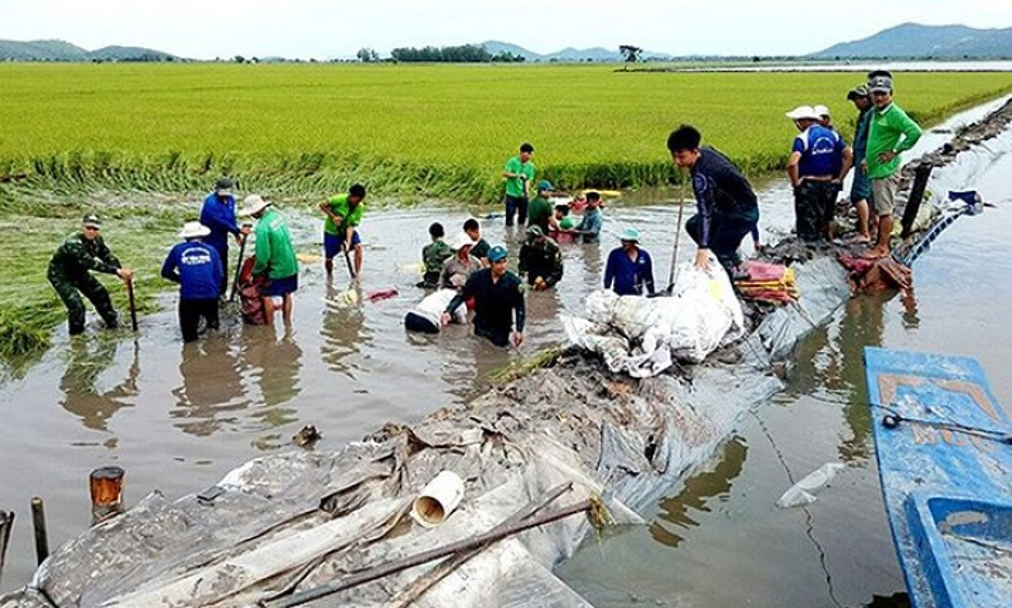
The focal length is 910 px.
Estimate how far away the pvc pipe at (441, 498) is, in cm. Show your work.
Edge pixels: (461, 476), (416, 522)
Physical size ~ 26.7 cm
Apparent size = sqrt((461 - 416)**2 + (522 - 476)**2) = 64 px
Depth = focal length * physical size / apparent size = 910 * 26.7 / 64 = 379.6 cm
